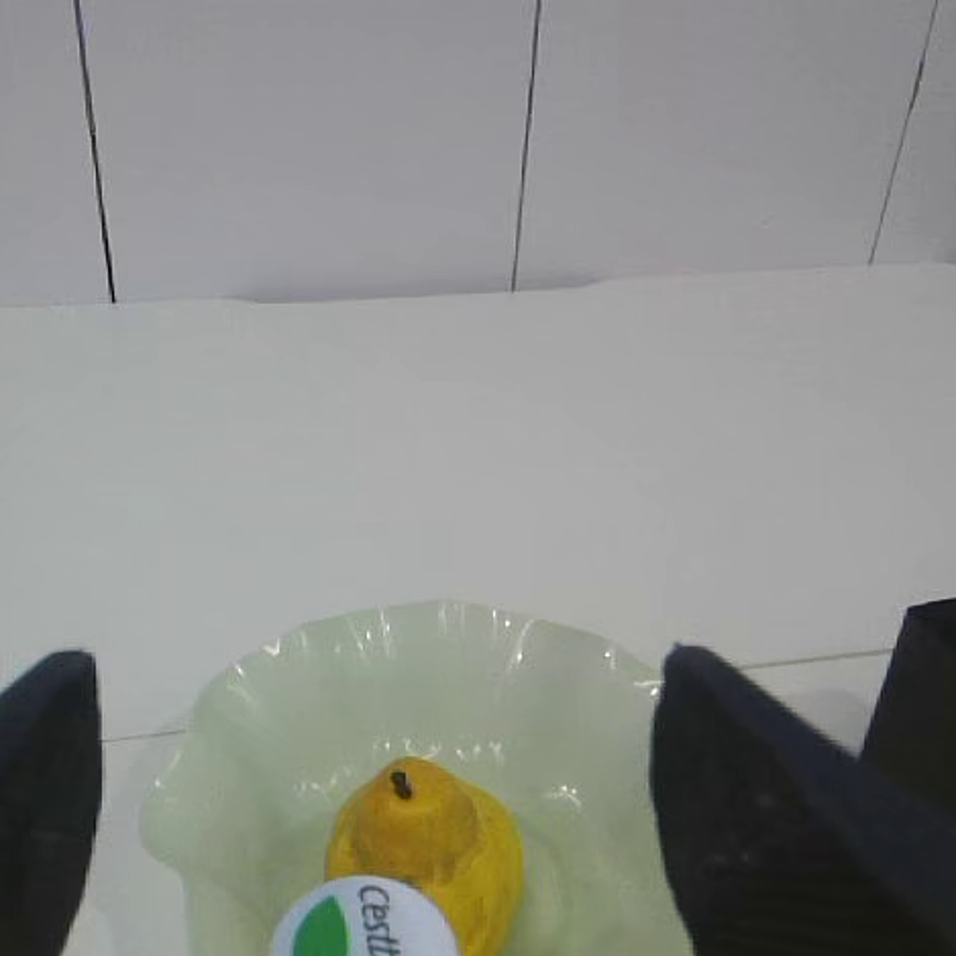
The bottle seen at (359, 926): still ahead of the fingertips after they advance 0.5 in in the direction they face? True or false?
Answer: true
